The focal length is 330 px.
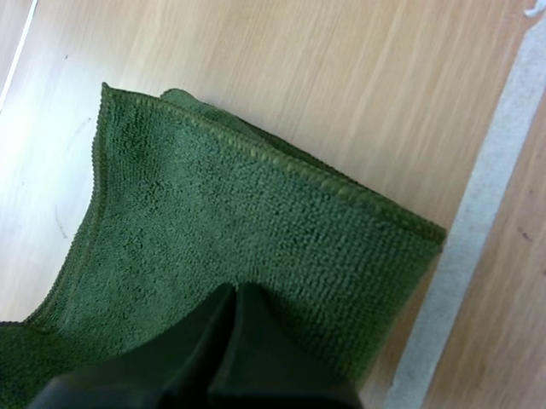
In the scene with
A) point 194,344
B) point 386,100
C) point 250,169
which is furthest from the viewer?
point 386,100

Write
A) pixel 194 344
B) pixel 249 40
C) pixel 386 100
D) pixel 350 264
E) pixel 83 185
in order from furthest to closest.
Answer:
pixel 83 185 → pixel 249 40 → pixel 386 100 → pixel 350 264 → pixel 194 344

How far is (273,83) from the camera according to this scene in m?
0.174

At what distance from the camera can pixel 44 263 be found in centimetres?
26.1

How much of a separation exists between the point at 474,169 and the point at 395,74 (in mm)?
53

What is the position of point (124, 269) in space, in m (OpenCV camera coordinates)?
(-0.076, 0.031, 0.164)

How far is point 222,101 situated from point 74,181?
0.489 feet

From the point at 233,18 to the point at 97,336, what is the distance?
0.636 feet

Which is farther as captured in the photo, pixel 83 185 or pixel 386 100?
pixel 83 185

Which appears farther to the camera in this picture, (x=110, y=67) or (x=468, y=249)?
(x=110, y=67)

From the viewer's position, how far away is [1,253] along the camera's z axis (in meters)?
0.302

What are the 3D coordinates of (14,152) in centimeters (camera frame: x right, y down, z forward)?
(-25.6, -5.4, 31.9)

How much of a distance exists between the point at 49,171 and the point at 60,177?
0.020m

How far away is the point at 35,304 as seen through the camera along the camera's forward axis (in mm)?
259

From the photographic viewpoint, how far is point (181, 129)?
0.456 feet

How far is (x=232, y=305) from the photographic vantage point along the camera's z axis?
10.0 cm

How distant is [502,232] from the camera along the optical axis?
0.115m

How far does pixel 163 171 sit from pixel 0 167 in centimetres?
29.0

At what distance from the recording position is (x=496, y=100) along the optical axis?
0.122m

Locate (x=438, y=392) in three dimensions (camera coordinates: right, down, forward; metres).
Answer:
(0.058, 0.066, 0.117)

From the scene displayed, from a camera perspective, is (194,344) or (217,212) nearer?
(194,344)

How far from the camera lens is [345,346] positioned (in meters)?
0.100

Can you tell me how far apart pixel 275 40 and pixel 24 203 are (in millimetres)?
268
